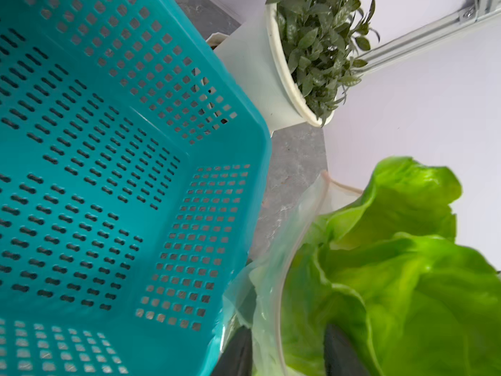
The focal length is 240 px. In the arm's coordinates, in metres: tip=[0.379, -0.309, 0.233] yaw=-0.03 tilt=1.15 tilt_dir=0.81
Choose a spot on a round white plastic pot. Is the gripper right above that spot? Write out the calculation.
Round white plastic pot: at (250, 54)
Spot straight below the gripper: (283, 339)
Error right in the image ≈ 0.081 m (measured in the arm's xy plane; from this camera angle, the point appears left of the landing spot)
Error up in the image ≈ 0.261 m
Image right, in the arm's axes = (cos(yaw), sin(yaw)) = (cos(-0.03), sin(-0.03)) = (1.000, -0.030)
Image up, in the arm's axes = (-sin(yaw), cos(yaw)) = (0.030, 1.000)
Move = error right × image right + error up × image up = 0.081 × (1.000, -0.030) + 0.261 × (0.030, 1.000) = (0.089, 0.259) m
New position = tip + move = (0.379, -0.309) + (0.089, 0.259) = (0.468, -0.050) m
Distance to move = √(0.089² + 0.259²) = 0.274 m
Lined up (within 0.02 m)? 0.274 ≥ 0.02, so no
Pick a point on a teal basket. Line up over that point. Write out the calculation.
Teal basket: at (103, 134)
Spot straight below the gripper: (283, 339)
Error right in the image ≈ -0.013 m
Error up in the image ≈ 0.148 m
Image right, in the arm's axes = (cos(yaw), sin(yaw)) = (cos(-0.03), sin(-0.03)) = (1.000, -0.030)
Image up, in the arm's axes = (-sin(yaw), cos(yaw)) = (0.030, 1.000)
Move = error right × image right + error up × image up = -0.013 × (1.000, -0.030) + 0.148 × (0.030, 1.000) = (-0.009, 0.148) m
New position = tip + move = (0.379, -0.309) + (-0.009, 0.148) = (0.370, -0.161) m
Distance to move = √((-0.009)² + 0.148²) = 0.148 m
Already lined up (within 0.02 m)? 0.148 ≥ 0.02, so no
